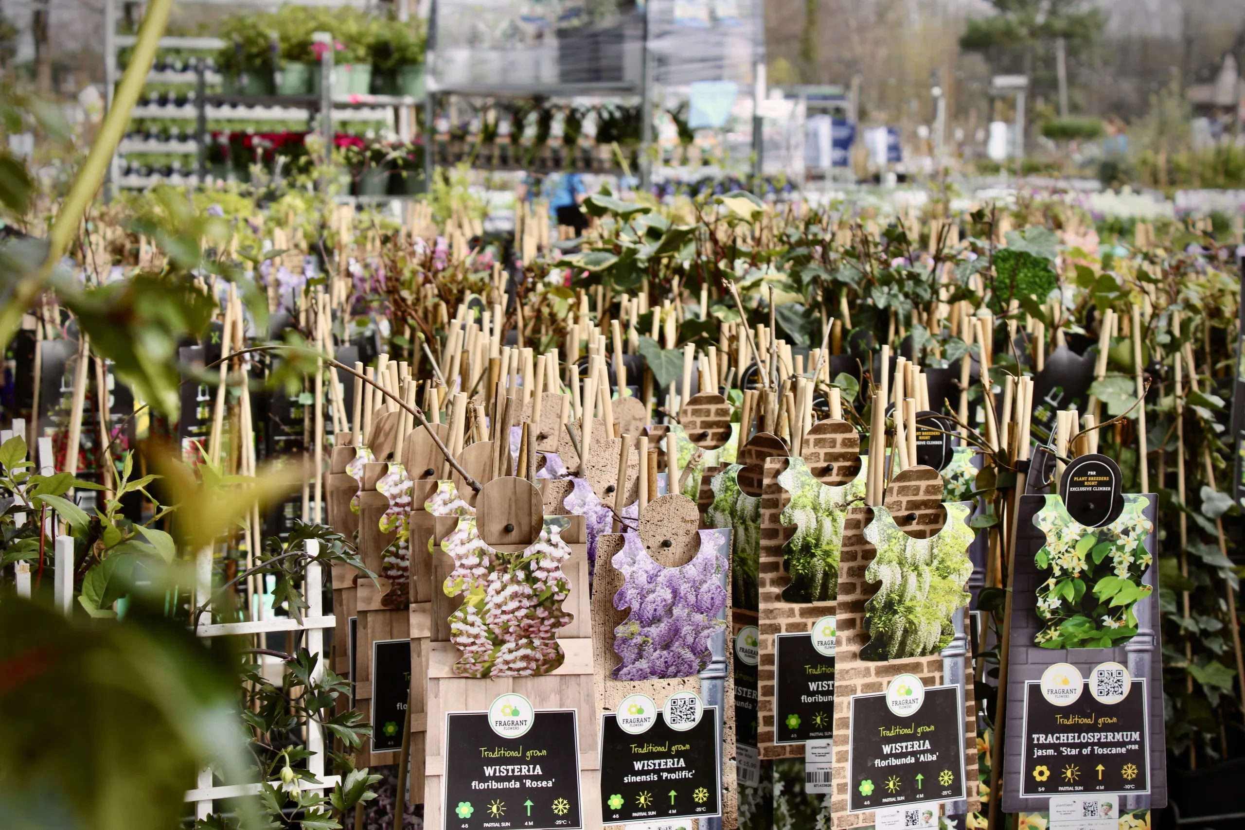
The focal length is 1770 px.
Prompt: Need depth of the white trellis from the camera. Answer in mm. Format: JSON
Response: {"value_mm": 1194}

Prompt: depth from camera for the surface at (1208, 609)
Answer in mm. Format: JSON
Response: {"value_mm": 1721}

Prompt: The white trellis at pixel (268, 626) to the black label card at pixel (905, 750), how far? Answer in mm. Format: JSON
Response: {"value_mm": 432}

